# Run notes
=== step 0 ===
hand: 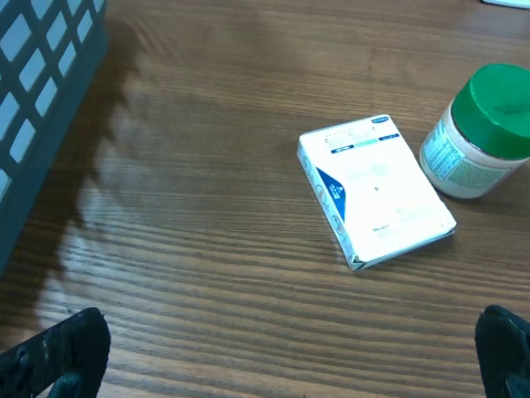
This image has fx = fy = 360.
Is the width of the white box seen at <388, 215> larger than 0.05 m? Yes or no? yes
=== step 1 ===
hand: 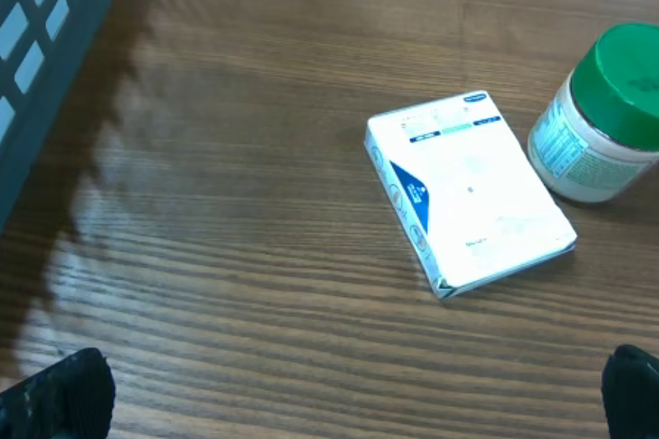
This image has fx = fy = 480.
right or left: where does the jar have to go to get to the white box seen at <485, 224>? left
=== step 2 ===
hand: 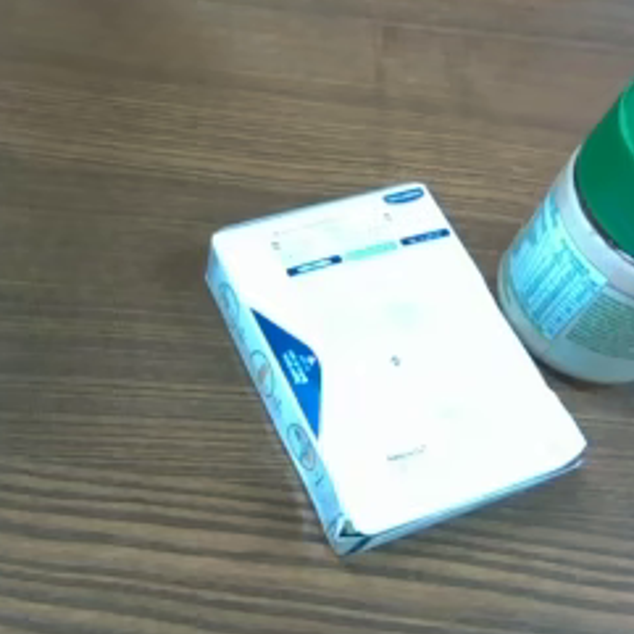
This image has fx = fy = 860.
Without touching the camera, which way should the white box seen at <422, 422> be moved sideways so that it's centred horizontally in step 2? left
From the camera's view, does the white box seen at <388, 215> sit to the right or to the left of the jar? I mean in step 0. left
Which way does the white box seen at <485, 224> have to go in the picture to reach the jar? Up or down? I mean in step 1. up
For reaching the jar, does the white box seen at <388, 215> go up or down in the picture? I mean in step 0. up
